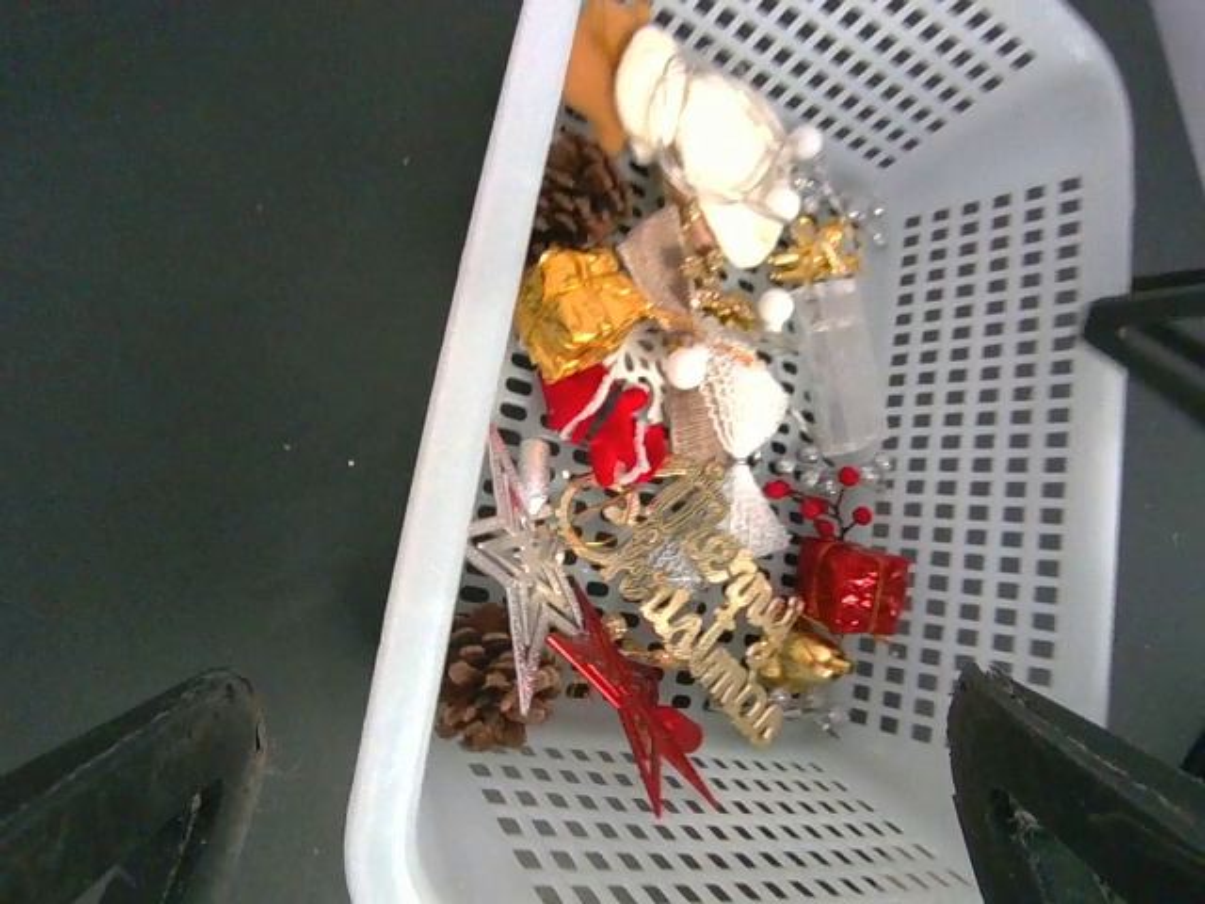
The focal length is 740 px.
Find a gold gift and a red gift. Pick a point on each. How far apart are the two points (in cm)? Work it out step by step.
Gold gift: pixel (578, 306), depth ≈ 24.1 cm
Red gift: pixel (851, 584), depth ≈ 29.7 cm
Offset across the image ≈ 14.7 cm
Depth offset = 29.7 - 24.1 = 5.6 cm
Distance = sqrt(offset across the image^2 + depth offset^2) = sqrt(14.7^2 + 5.6^2) = 15.7 cm
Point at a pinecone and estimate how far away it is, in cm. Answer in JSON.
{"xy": [479, 695], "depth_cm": 22.7}
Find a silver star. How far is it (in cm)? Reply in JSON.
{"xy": [516, 547], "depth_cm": 24.6}
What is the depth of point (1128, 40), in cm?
53.4
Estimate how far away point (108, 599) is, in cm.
20.9
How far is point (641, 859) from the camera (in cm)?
20.4
